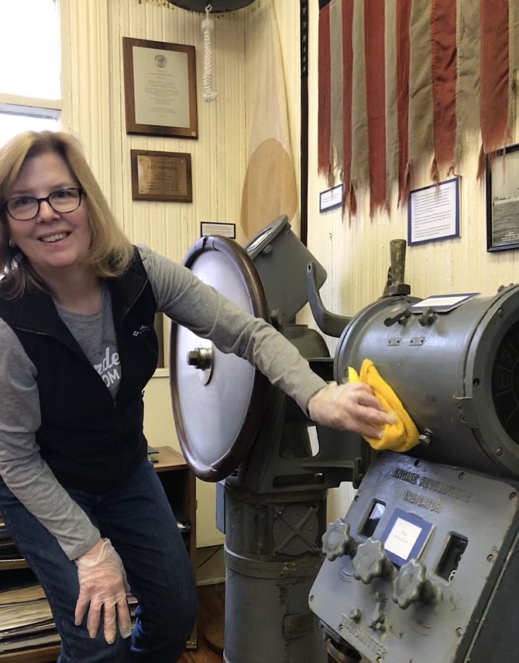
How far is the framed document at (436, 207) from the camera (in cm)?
168.8
